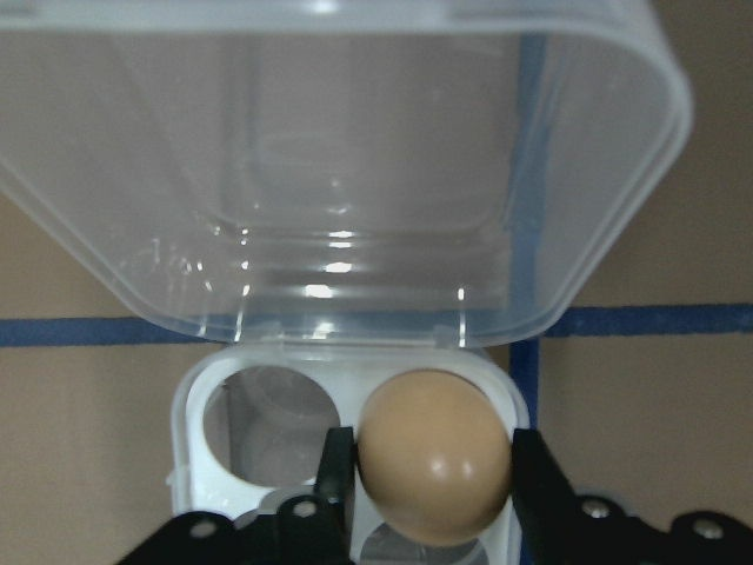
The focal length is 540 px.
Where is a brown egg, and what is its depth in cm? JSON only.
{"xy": [432, 436], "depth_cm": 13.3}
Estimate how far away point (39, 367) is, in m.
0.190
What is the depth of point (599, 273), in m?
0.177
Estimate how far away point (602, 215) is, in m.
0.171
